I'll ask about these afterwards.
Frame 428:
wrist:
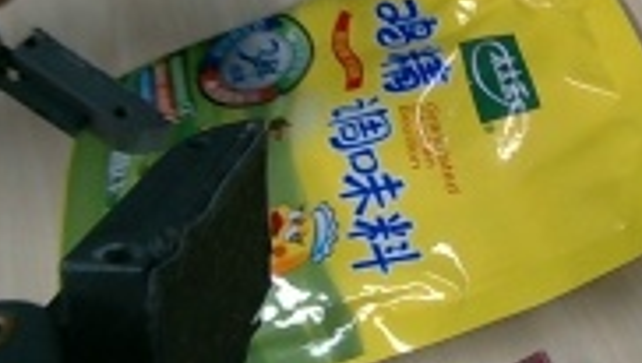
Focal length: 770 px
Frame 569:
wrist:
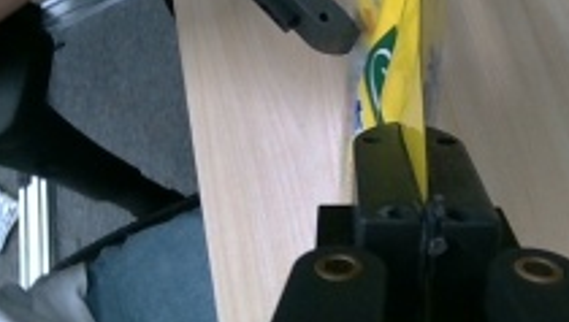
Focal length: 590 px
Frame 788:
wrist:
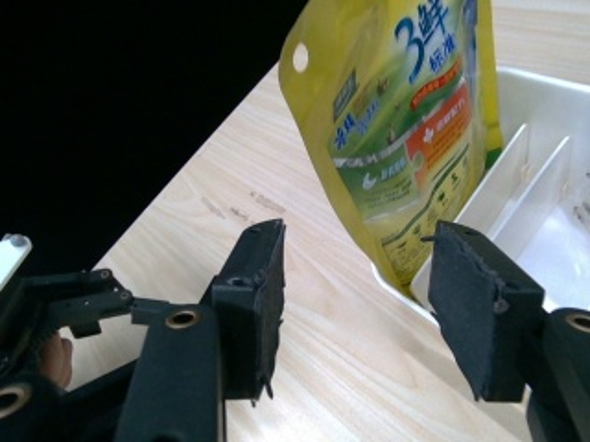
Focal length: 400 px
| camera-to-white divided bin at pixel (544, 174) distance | 9 inches. |
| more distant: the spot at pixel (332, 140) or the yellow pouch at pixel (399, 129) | The yellow pouch at pixel (399, 129). |
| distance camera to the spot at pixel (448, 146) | 8 inches. |
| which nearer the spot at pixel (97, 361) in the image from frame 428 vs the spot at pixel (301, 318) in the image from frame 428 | The spot at pixel (97, 361) in the image from frame 428. |
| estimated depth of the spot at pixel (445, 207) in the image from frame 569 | 3 inches. |
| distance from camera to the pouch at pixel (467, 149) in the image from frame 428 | 9 inches. |
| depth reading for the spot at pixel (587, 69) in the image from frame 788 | 12 inches. |
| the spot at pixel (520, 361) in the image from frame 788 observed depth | 3 inches. |
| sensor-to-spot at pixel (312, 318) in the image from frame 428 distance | 9 inches. |
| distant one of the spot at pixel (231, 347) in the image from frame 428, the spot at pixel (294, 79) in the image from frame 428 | The spot at pixel (294, 79) in the image from frame 428. |
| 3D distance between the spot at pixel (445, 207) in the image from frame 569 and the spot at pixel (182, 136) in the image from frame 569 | 44 inches. |
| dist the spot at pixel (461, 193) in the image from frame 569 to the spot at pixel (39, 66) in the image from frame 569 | 14 inches. |
